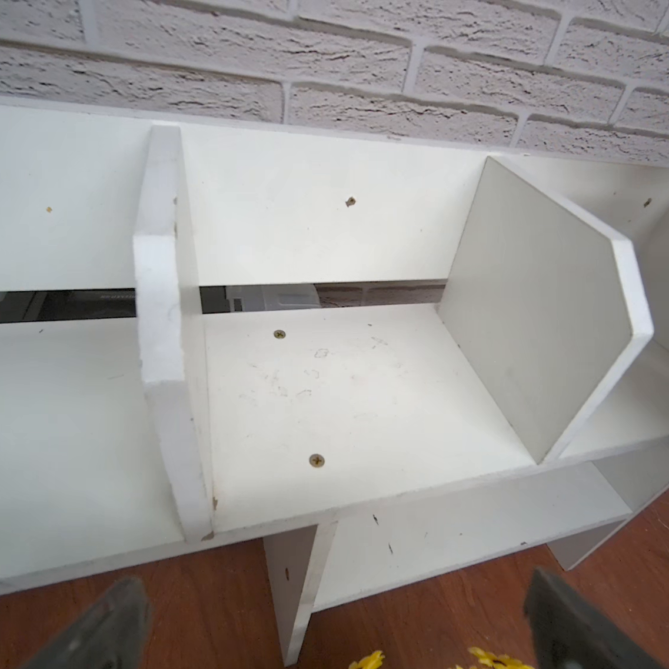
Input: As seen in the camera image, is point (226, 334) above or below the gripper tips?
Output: above
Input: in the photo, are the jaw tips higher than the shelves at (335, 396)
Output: nope
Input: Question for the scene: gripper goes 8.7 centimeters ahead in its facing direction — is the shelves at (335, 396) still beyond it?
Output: yep
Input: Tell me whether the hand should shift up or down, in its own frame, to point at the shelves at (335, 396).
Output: down
